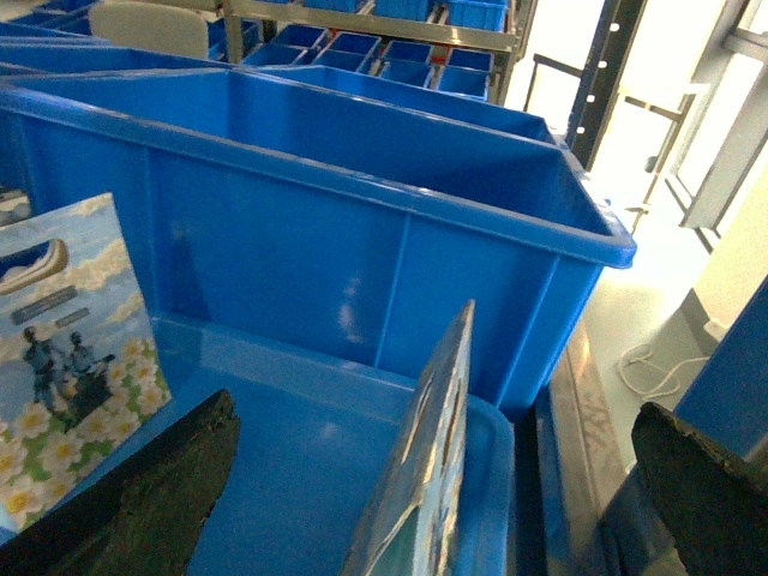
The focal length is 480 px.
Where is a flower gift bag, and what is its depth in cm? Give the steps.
Position in the image: (81, 377)
Edge pixels: (84, 201), (84, 477)
Size in pixels = 477 − 201 = 276 px
Real size ≈ 16.4 cm
Distance from the camera = focal length × real size / size in pixels = 480 × 16.4 / 276 = 28.5 cm
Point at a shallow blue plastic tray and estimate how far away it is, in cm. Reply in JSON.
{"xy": [366, 239], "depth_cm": 32.9}
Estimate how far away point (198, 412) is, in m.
0.090
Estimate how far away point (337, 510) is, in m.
0.298
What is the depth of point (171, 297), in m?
0.399
